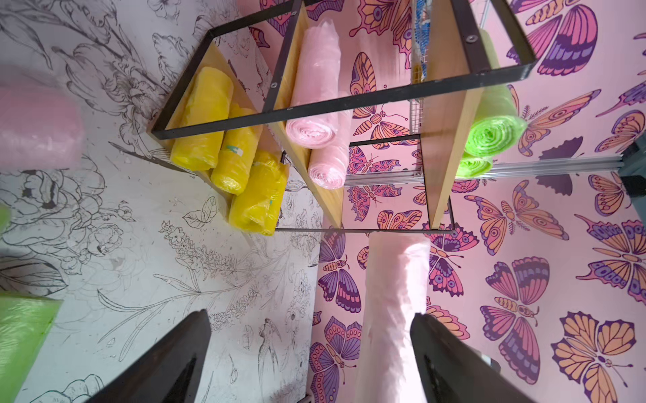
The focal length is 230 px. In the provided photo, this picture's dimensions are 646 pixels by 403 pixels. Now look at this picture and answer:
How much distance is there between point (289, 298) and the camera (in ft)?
1.982

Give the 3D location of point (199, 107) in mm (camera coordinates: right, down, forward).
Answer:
(-147, -110, 296)

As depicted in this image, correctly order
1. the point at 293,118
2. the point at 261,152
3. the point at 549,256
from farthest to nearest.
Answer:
the point at 549,256, the point at 261,152, the point at 293,118

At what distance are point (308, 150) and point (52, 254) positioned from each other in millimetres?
263

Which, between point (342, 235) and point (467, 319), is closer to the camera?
point (467, 319)

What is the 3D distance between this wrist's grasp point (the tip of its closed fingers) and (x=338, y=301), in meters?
0.783

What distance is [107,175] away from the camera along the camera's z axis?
0.237 m

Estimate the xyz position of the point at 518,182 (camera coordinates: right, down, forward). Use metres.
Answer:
(0.722, -0.049, 0.789)

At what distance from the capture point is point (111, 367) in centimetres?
23.3

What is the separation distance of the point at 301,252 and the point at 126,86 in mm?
547

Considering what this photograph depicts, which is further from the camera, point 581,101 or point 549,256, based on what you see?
point 549,256

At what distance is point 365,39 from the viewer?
51.6 centimetres

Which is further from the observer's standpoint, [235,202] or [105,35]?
[235,202]

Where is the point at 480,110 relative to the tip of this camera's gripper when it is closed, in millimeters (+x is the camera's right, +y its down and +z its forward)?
(148, -122, 104)

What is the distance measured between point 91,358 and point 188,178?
0.680 feet

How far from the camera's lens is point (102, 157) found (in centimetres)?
23.4

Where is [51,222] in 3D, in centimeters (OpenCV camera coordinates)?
(-22.8, 2.1, 19.7)

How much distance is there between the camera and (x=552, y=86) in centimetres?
55.7

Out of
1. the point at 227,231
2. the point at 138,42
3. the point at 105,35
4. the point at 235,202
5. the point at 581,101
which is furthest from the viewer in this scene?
the point at 581,101

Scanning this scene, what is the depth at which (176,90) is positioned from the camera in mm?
305

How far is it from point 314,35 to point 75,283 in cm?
34.1

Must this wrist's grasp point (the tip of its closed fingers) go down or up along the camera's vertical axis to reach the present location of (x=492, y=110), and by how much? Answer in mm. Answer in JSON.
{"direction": "up", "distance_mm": 120}

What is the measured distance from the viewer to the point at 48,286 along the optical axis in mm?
194

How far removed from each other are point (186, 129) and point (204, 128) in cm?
2.5

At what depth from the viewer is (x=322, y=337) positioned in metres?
0.778

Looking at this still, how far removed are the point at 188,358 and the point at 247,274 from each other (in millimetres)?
390

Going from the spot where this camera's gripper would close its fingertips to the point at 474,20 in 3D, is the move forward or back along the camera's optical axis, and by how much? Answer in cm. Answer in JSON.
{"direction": "forward", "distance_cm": 8.5}
